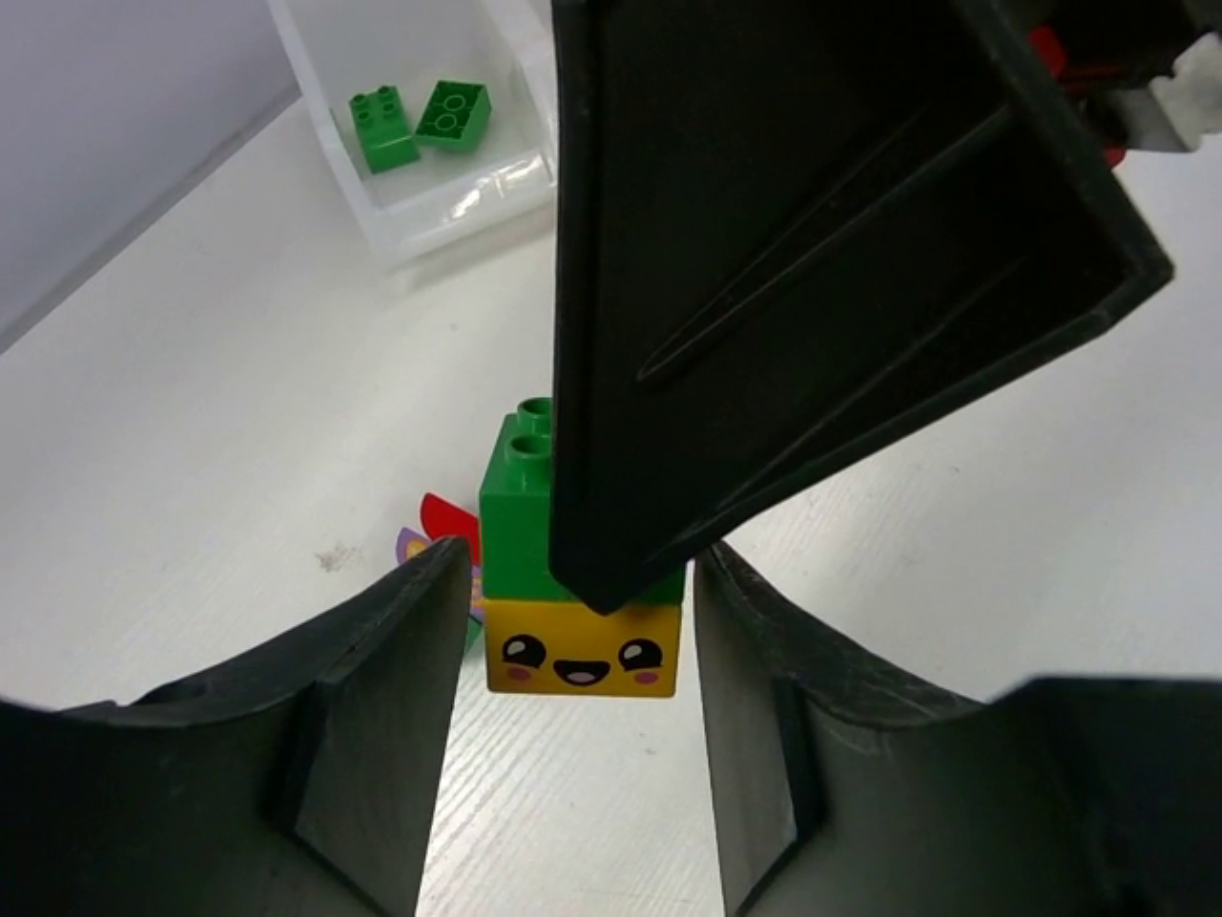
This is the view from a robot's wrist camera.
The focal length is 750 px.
From the camera's point of view, is the yellow smiley brick at (548, 648) or the green brick at (379, 119) farther away? The green brick.
How wide must the gripper open to fit around the green brick at (379, 119)? Around 3.1 cm.
